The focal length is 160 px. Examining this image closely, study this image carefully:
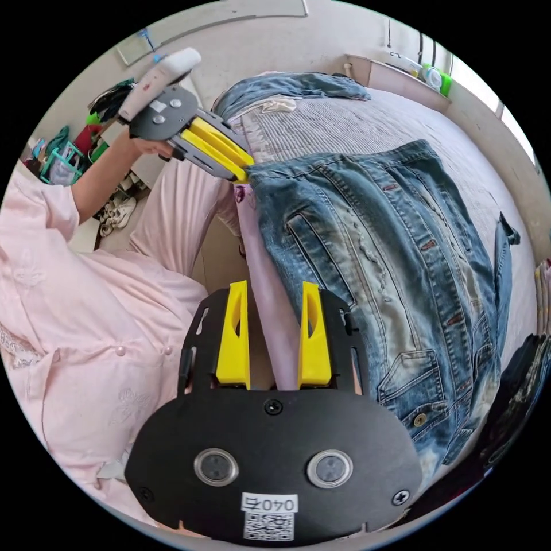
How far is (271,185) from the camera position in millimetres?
225

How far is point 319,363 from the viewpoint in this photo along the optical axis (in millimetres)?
65

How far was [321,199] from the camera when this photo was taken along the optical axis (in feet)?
0.720

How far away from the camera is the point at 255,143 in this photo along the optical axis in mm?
291

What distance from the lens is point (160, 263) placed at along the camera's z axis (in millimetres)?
302

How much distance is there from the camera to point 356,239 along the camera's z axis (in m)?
0.204

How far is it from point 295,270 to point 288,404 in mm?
168

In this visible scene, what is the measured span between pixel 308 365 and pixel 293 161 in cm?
32.6

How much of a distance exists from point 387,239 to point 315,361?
21.2 centimetres

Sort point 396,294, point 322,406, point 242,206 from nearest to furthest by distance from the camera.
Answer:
point 322,406 < point 396,294 < point 242,206

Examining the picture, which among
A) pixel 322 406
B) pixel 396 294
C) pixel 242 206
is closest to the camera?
pixel 322 406

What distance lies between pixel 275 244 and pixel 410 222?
227mm

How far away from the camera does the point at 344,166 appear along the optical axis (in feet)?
0.773

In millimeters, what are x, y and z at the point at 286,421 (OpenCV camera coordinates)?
(3, 45, 40)

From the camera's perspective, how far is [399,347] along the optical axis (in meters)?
0.159

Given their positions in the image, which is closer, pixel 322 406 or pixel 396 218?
pixel 322 406

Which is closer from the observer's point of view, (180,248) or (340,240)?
(340,240)

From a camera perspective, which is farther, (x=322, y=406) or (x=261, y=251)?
(x=261, y=251)

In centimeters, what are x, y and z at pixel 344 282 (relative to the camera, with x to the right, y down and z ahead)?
(8.3, 0.0, 18.9)

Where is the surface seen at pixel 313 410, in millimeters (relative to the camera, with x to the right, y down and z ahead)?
(12, 43, 43)

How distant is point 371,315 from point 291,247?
13.7 cm

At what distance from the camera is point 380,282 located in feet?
0.601

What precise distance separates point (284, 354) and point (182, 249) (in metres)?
0.305
